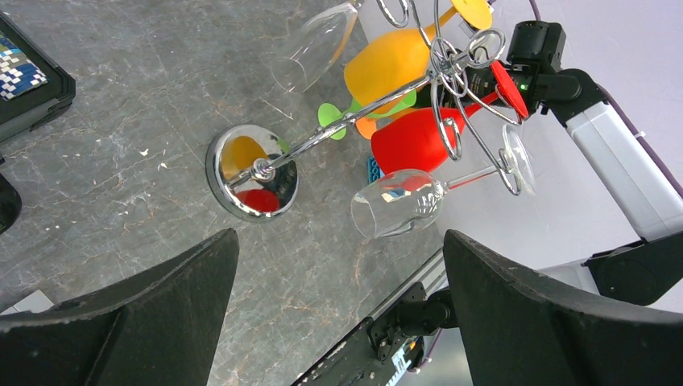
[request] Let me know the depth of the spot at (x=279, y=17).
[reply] 64.2 centimeters
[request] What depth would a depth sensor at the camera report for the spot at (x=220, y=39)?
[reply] 52.9 centimeters
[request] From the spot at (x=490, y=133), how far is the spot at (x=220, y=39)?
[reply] 58.7 centimeters
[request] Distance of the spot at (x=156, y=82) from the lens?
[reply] 44.0 centimeters
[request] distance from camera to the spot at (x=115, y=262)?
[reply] 35.9 centimeters
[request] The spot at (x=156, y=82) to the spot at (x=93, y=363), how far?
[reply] 46.0 centimeters
